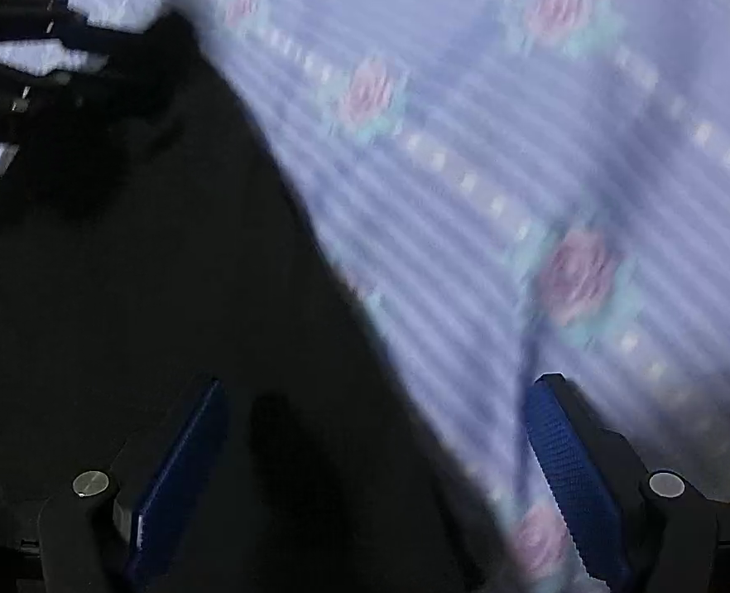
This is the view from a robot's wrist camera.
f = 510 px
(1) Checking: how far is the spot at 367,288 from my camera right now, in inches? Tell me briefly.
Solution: The camera is separated from the spot at 367,288 by 5 in.
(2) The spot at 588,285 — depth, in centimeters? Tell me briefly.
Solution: The spot at 588,285 sits 10 cm from the camera.
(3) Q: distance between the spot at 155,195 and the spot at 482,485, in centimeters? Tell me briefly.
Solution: The straight-line distance between the spot at 155,195 and the spot at 482,485 is 14 cm.
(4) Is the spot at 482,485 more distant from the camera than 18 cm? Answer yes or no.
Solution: no
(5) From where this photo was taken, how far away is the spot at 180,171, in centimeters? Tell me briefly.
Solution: The estimated depth of the spot at 180,171 from the camera is 17 cm.
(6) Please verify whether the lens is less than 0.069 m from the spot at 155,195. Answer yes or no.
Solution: no
